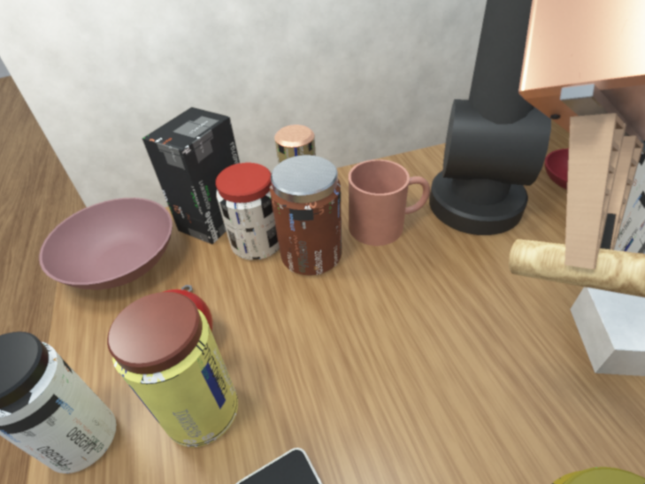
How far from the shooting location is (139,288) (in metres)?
0.55

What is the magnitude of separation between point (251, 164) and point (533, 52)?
1.293ft

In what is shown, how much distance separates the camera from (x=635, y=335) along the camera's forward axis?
414mm

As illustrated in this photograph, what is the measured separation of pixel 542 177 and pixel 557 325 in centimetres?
30.1

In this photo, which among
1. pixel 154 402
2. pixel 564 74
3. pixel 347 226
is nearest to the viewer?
pixel 564 74

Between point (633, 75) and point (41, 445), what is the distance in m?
0.46

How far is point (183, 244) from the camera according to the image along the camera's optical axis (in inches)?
23.99

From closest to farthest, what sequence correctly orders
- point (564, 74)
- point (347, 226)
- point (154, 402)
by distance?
point (564, 74)
point (154, 402)
point (347, 226)

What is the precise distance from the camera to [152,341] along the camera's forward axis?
312 mm

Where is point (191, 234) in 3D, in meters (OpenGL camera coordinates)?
(-0.192, 0.010, -0.617)

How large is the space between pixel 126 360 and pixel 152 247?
32.5 centimetres

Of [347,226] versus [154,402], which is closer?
[154,402]

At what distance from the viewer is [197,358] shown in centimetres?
32.3

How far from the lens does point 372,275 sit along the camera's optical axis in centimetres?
55.1

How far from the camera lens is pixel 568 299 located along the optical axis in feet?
1.67

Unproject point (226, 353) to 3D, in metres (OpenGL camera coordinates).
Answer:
(-0.109, -0.127, -0.477)

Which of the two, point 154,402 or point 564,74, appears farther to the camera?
point 154,402

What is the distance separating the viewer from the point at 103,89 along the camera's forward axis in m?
0.68

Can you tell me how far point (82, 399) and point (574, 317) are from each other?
520 mm

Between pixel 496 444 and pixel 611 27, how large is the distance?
1.175 feet

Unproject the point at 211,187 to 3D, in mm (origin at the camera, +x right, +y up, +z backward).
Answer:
(-149, 73, -563)

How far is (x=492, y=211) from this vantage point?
57.8cm
